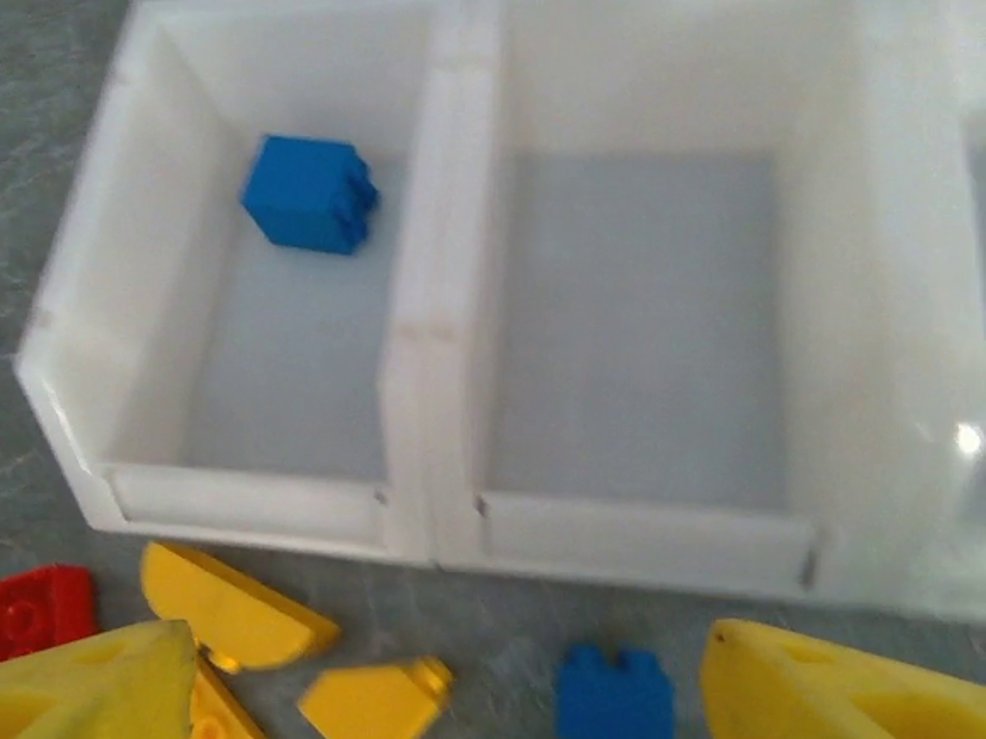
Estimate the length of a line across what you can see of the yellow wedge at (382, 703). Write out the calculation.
Real size ≈ 2.9 cm
Endpoints: (343, 669), (420, 736)
Apparent size = √((420 − 343)² + (736 − 669)²) = 102 px
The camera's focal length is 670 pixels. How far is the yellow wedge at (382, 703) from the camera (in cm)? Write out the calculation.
Depth = focal length × real size ÷ apparent size = 670 × 2.9 ÷ 102 = 19.0 cm
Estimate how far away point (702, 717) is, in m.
0.206
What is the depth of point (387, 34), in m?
0.226
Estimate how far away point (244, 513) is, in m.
0.211
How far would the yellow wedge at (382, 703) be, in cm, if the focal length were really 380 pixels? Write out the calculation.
Depth = focal length × real size ÷ apparent size = 380 × 2.9 ÷ 102 = 10.8 cm
